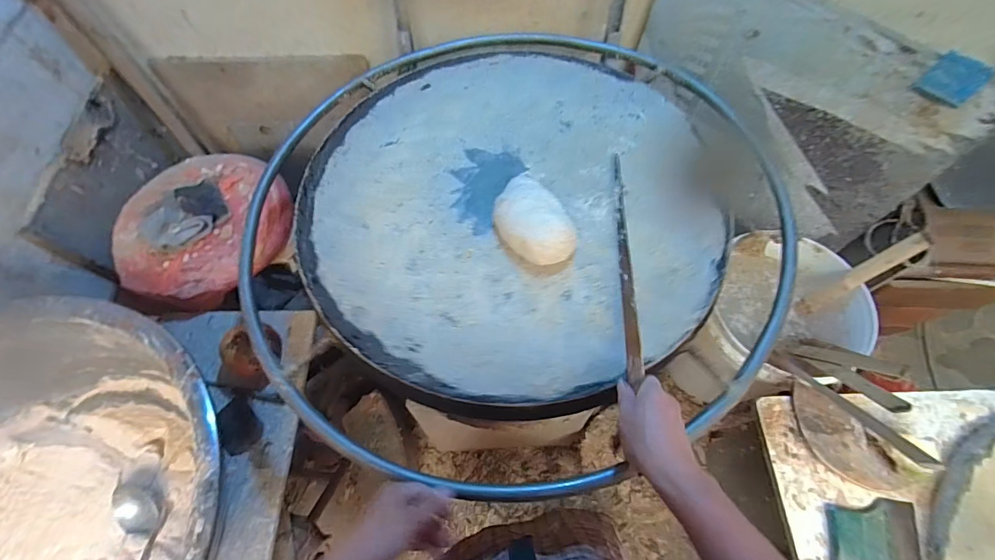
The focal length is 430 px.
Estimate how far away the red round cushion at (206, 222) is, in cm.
83.6
